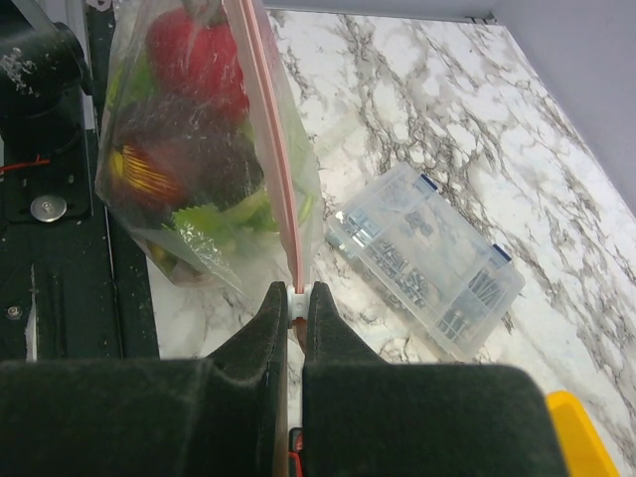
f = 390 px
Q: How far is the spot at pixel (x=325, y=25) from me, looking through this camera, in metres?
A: Approximately 0.615 m.
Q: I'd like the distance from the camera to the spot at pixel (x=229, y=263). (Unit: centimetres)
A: About 18.5 cm from the camera.
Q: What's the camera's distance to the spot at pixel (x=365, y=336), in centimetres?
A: About 40.6 cm from the camera.
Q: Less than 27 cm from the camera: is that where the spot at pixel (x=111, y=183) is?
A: yep
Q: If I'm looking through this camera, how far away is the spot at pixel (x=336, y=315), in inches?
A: The depth is 4.3 in.
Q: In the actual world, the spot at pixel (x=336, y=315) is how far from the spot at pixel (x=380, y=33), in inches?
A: That's roughly 25.8 in.
